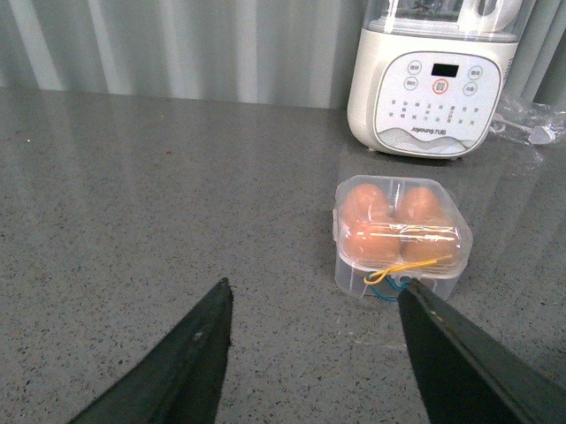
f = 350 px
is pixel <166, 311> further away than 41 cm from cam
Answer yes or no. No
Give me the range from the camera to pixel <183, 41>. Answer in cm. 71.5 cm, roughly.
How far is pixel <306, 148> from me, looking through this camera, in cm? The depth is 55.8 cm.
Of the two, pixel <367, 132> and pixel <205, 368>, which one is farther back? Probably pixel <367, 132>.
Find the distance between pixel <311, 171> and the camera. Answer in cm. About 48.6 cm.
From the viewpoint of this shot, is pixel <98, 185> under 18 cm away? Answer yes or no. No
